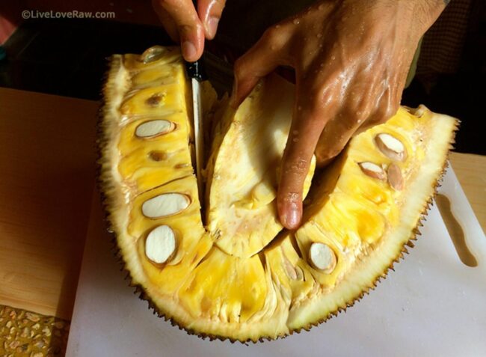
the jackfruit half located at (242, 202) span across: 246 millimeters
the jackfruit half located at (242, 202) depth estimate: 542 millimeters
